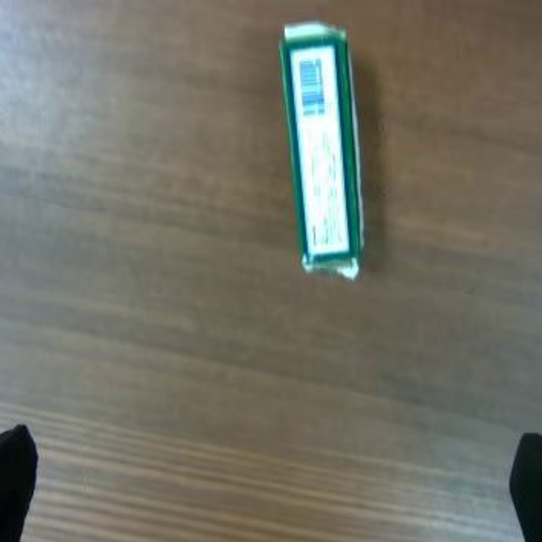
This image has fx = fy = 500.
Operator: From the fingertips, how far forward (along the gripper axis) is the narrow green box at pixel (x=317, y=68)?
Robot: 14.1 centimetres
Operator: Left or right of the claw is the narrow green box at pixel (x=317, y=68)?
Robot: right
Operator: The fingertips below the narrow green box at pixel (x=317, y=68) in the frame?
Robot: yes
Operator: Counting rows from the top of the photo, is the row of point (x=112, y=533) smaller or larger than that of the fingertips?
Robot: larger
